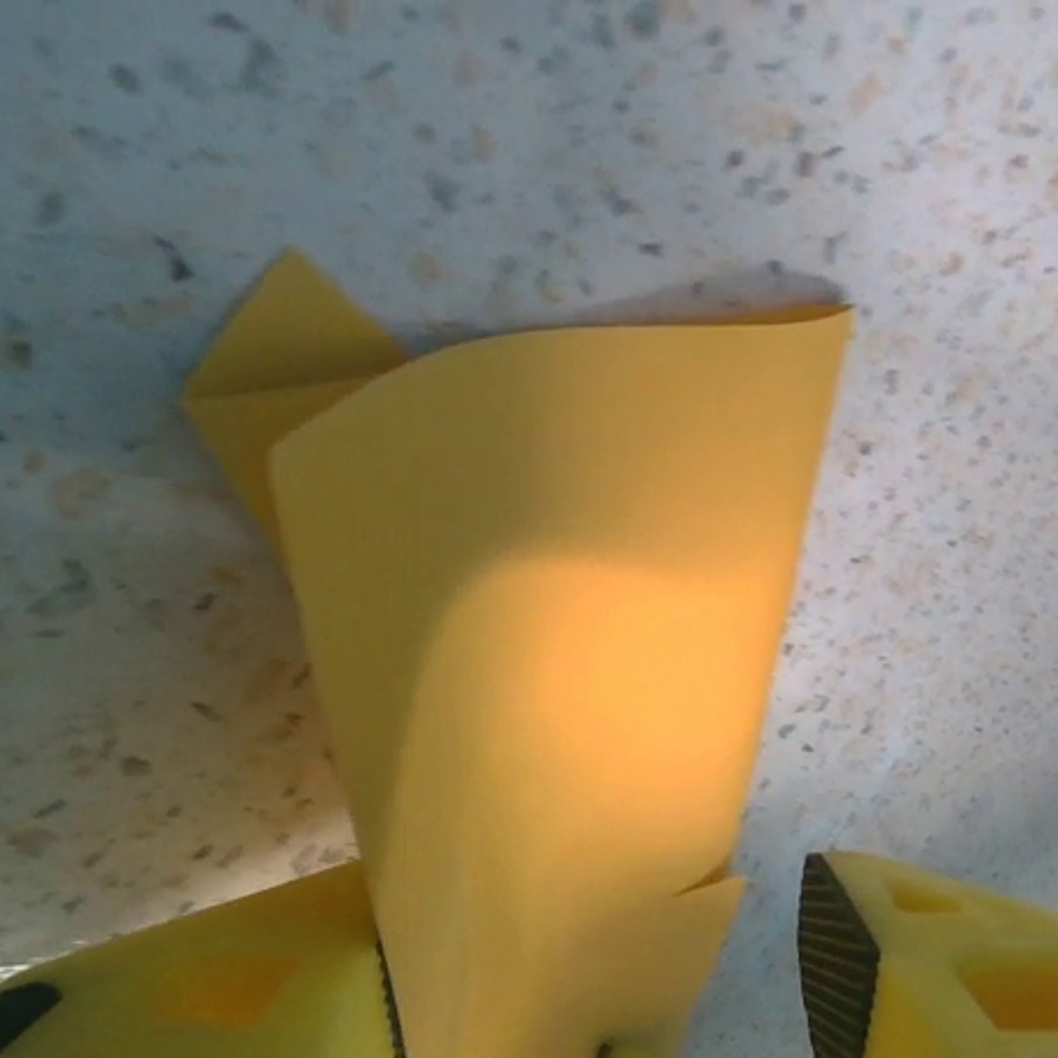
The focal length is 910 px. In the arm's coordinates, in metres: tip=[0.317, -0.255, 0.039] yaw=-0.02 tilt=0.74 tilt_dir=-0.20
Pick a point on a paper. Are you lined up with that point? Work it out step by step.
Paper: at (540, 526)
Going straight down, the gripper lands at: (494, 762)
Offset right in the image ≈ 0.010 m
Offset up in the image ≈ 0.028 m
Image right, in the arm's axes = (cos(yaw), sin(yaw)) = (cos(-0.02), sin(-0.02)) = (1.000, -0.020)
Image up, in the arm's axes = (-sin(yaw), cos(yaw)) = (0.020, 1.000)
Move = offset right * image right + offset up * image up = 0.010 * (1.000, -0.020) + 0.028 * (0.020, 1.000) = (0.011, 0.028) m
Target = tip + move = (0.317, -0.255) + (0.011, 0.028) = (0.328, -0.227) m
Length of the move = sqrt(0.011^2 + 0.028^2) = 0.030 m
Lined up (within 0.02 m)? 0.030 >= 0.02, so no
